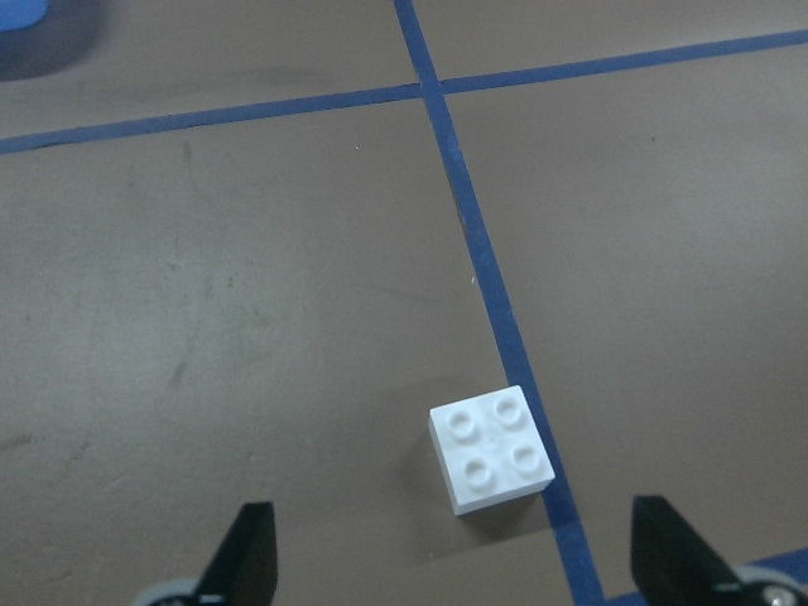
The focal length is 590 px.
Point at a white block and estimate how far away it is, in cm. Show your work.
Pixel: (493, 455)
Edges: (441, 463), (537, 434)
Span in pixels = sqrt((537 - 441)**2 + (463 - 434)**2) = 100 px
Actual span ~ 3.2 cm
Depth = focal length * actual span / span in pixels = 590 * 3.2 / 100 = 18.9 cm
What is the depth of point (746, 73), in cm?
30.0
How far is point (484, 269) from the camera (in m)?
0.243
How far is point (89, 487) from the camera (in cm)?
19.9
